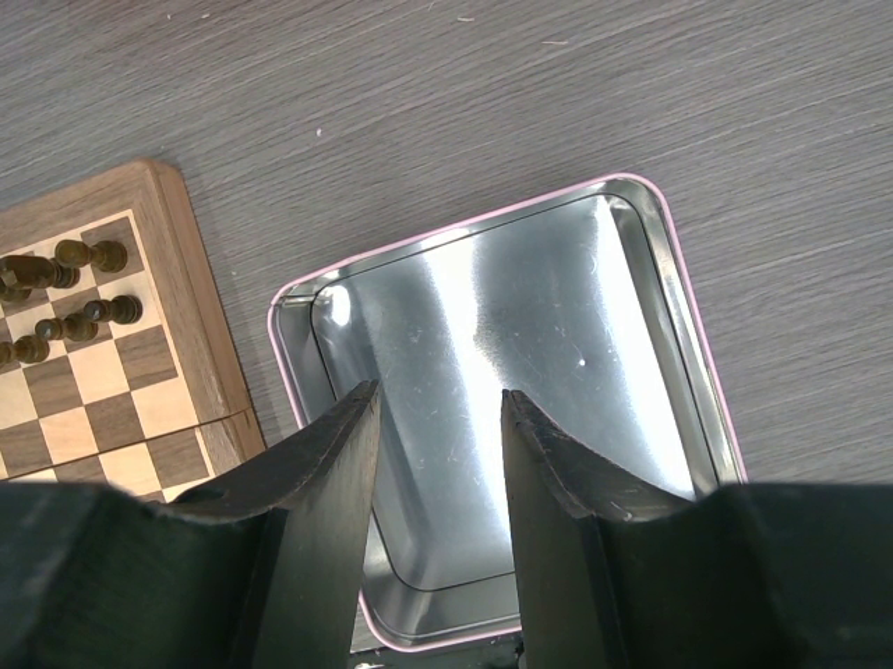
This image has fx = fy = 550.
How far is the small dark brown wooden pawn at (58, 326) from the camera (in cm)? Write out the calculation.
Physical span ≈ 3.4 cm
Endpoints: (35, 326), (96, 326)
Apparent span = 96 - 35 = 61 px
Depth = focal length × physical span / apparent span = 550 × 3.4 / 61 = 30.7 cm
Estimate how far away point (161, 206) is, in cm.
28.4
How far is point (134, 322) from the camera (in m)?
0.29
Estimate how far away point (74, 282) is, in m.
0.29
